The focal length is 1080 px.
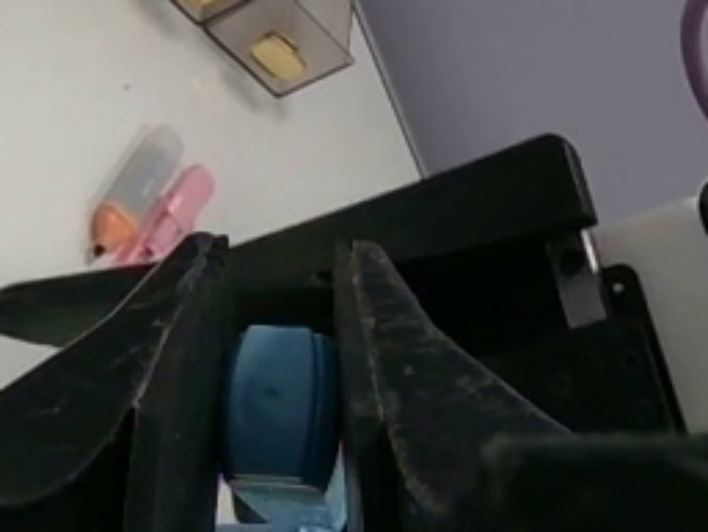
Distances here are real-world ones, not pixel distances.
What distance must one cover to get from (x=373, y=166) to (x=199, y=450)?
740 millimetres

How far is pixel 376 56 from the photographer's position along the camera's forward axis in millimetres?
887

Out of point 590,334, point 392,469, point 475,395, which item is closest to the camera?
point 392,469

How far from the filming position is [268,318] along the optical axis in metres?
0.225

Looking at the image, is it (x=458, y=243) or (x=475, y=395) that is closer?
(x=475, y=395)

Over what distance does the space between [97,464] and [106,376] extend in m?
0.022

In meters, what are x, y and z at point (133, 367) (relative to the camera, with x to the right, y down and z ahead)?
(-0.020, 0.009, 0.097)

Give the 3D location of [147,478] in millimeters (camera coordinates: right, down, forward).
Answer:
(-13, 13, 70)

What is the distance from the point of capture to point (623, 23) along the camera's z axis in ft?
2.684

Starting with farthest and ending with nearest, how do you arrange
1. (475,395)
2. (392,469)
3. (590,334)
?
(590,334)
(475,395)
(392,469)

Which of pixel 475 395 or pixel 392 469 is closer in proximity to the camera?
pixel 392 469

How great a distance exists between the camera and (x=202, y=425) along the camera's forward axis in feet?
0.276

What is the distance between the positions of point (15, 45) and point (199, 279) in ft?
1.514

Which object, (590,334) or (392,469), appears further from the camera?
(590,334)

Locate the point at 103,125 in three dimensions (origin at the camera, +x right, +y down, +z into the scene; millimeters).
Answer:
(-137, -77, 581)

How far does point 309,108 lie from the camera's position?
0.762 metres

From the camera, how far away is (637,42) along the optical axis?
0.817 meters

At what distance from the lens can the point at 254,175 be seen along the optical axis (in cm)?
68.9

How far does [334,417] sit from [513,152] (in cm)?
14.9

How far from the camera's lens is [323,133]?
0.766 m

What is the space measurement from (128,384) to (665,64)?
77.9 centimetres

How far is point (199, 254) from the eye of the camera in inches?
5.32

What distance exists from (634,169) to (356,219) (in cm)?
65.8
